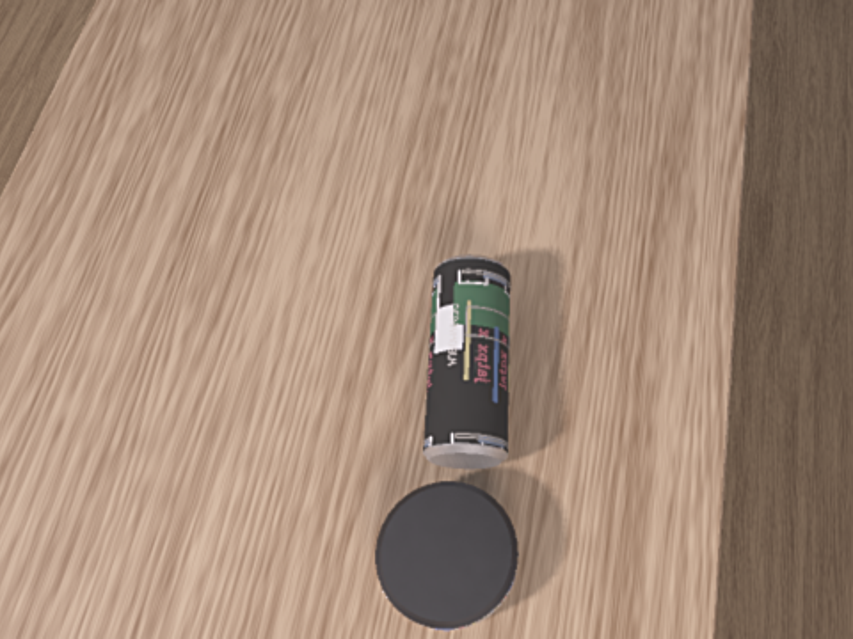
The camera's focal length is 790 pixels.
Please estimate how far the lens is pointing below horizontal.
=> 66°
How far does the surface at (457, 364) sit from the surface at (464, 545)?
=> 10.9 centimeters
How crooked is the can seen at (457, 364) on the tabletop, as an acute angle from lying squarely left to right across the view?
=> 87°
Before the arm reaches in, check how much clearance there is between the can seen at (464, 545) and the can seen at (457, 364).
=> 1.3 centimeters
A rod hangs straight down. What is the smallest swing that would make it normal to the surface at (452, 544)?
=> 0°
